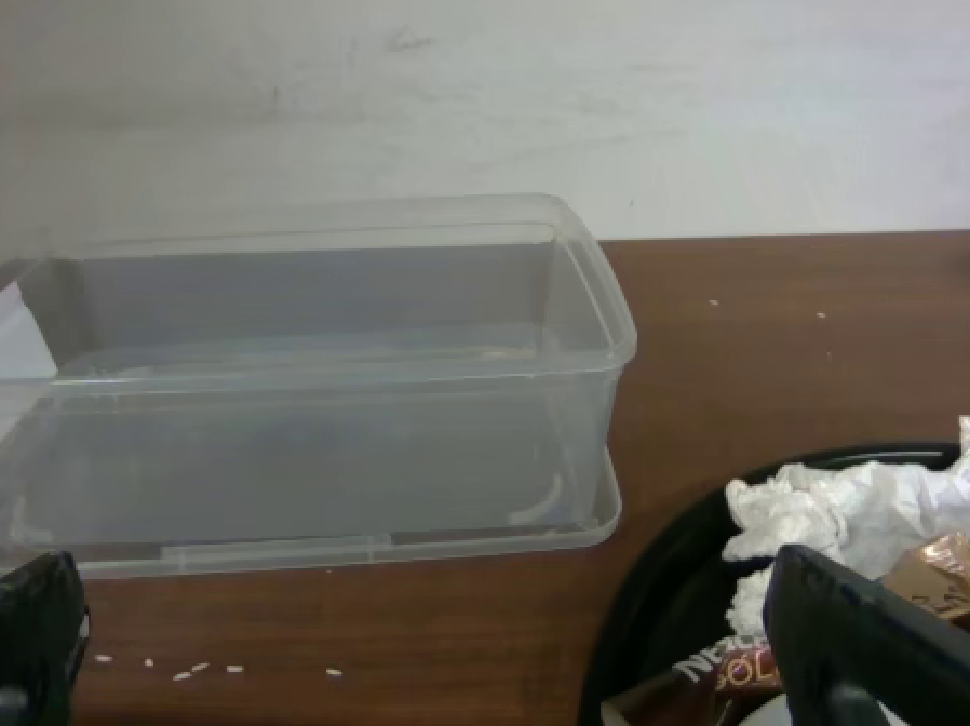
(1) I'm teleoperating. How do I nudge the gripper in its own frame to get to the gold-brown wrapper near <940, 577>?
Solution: right: 19.0 cm, then down: 12.1 cm, then forward: 12.2 cm
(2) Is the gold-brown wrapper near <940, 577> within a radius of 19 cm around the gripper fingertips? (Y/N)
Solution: N
